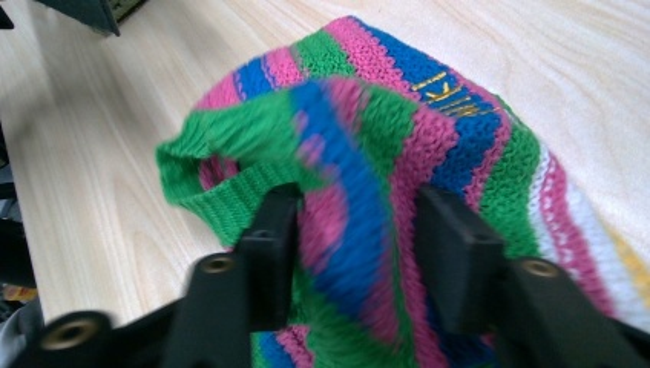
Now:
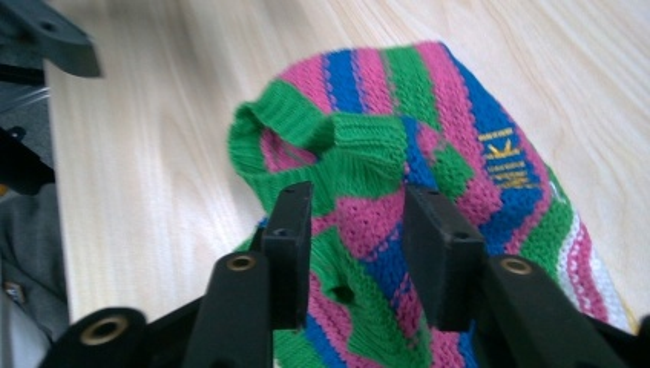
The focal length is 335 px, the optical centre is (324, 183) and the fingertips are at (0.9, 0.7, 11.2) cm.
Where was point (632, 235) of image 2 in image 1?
[620, 149]
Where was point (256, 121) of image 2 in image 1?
[183, 158]
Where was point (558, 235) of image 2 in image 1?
[526, 168]
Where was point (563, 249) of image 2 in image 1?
[533, 185]
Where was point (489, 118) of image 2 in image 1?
[417, 68]
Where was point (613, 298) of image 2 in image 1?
[596, 229]
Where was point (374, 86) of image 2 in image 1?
[288, 78]
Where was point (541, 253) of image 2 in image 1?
[508, 193]
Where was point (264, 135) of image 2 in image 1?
[201, 171]
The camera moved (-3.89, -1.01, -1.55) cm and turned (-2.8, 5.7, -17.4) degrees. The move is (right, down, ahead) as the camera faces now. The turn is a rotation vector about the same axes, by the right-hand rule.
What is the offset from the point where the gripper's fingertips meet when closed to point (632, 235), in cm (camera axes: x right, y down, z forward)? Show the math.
Match in image 1: (620, 149)
Lens distortion: small
Without the rotation = (620, 149) rotated by (2.8, -5.7, 17.4) degrees = (565, 214)
Shift in x = 565 - 632 = -67 px
Pixels from centre = 565 - 324 = 241 px
Depth = (focal length * move right - pixels from centre * move ahead) / shift = (335 * (-3.89) - 241 * (-1.55)) / (-67) = (-1303.15 - (-373.55)) / (-67) = -929.6 / (-67) = 13.9 cm
Right of the camera = (x - centre x) * depth / focal length = (632 - 324) * 13.9 / 335 = 12.8 cm
Down from the camera = (y - centre y) * depth / focal length = (235 - 183) * 13.9 / 335 = 2.2 cm
Offset = (right, down, depth) - fingertips = (12.8, 2.2, 13.9) - (0.9, 0.7, 11.2) = (11.9, 1.5, 2.7) cm
Between the fingers? no
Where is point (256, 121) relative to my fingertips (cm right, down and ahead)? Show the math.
Match in image 1: (183, 158)
Lens distortion: small
Without the rotation = (183, 158) rotated by (2.8, -5.7, 17.4) degrees = (159, 91)
Shift in x = 159 - 256 = -97 px
Pixels from centre = 159 - 324 = -165 px
Depth = (focal length * move right - pixels from centre * move ahead) / shift = (335 * (-3.89) - (-165) * (-1.55)) / (-97) = (-1303.15 - 255.75) / (-97) = -1558.9 / (-97) = 16.1 cm
Right of the camera = (x - centre x) * depth / focal length = (256 - 324) * 16.1 / 335 = -3.3 cm
Down from the camera = (y - centre y) * depth / focal length = (121 - 183) * 16.1 / 335 = -3.0 cm
Offset = (right, down, depth) - fingertips = (-3.3, -3.0, 16.1) - (0.9, 0.7, 11.2) = (-4.2, -3.7, 4.9) cm
Between the fingers? no
